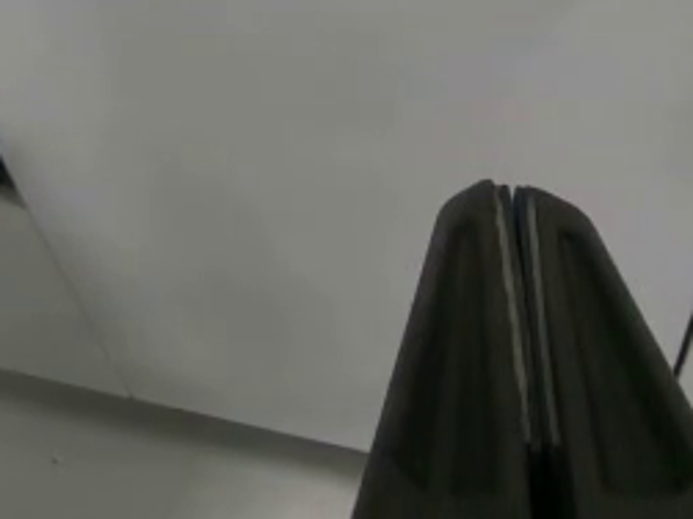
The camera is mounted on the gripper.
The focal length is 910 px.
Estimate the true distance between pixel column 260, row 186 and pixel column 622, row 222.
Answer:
0.189 metres.
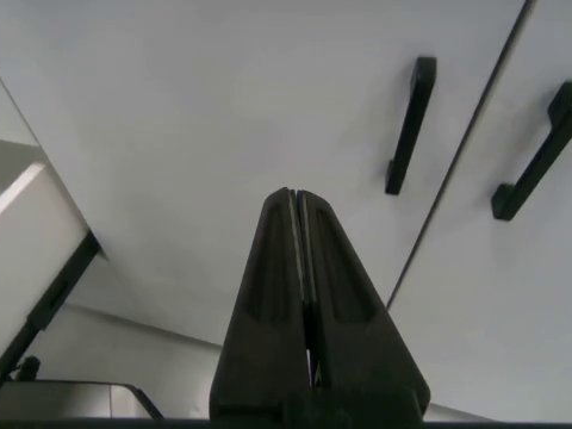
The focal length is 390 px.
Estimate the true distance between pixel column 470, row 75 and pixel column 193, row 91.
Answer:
0.196 metres.
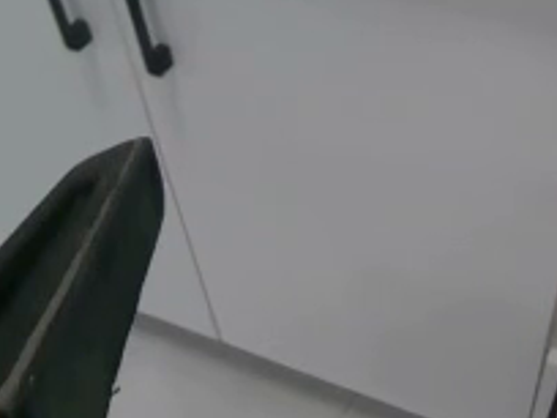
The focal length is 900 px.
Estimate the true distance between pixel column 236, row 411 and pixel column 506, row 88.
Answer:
0.718 metres.
